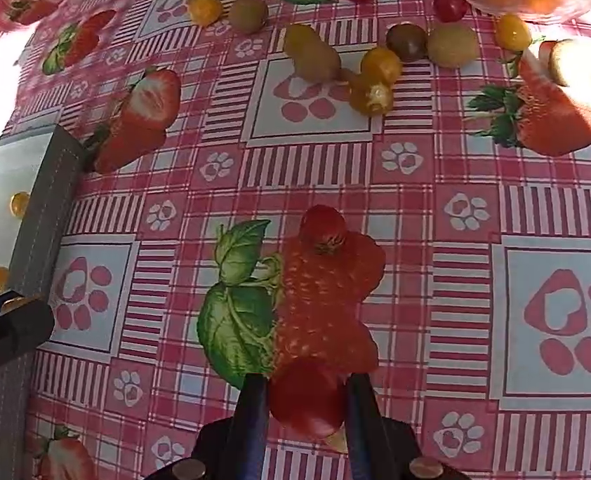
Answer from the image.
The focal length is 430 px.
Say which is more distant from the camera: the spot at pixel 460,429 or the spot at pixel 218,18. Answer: the spot at pixel 218,18
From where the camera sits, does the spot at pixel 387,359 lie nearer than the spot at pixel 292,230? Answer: yes
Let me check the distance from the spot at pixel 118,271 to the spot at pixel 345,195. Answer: 5.1 inches
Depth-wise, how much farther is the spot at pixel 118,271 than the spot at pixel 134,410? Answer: 1.3 inches
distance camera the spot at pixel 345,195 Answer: 7.8 inches
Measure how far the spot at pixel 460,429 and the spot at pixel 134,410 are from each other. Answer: 5.9 inches
